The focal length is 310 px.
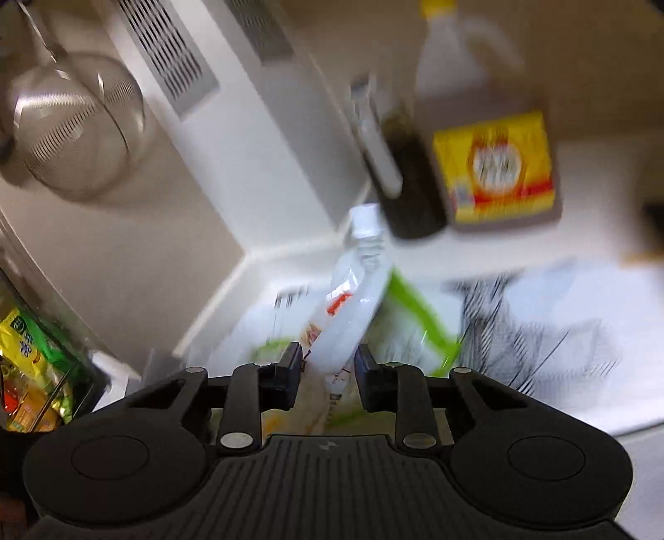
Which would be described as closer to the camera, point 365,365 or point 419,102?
point 365,365

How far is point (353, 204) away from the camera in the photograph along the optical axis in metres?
0.39

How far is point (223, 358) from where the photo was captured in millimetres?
340

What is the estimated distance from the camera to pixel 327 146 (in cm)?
35.1

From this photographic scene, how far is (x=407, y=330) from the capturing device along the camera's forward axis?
221 millimetres

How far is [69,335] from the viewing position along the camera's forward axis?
1.314 feet

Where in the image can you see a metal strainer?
[79, 124]

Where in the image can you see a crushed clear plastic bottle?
(353,299)

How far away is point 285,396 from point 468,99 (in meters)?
0.28

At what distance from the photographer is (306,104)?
32.6cm

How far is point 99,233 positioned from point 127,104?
0.445 feet

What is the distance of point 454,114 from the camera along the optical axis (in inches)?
9.60

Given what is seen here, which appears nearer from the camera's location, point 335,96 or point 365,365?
point 365,365

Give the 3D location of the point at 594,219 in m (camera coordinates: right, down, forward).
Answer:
(0.281, -0.064, 0.245)

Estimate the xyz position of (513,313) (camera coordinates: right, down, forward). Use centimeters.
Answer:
(13.2, 2.6, 20.3)

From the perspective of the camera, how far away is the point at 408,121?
291mm

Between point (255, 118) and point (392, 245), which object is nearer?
point (255, 118)

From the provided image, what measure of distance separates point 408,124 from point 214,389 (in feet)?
1.00

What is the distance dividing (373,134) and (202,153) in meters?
0.20
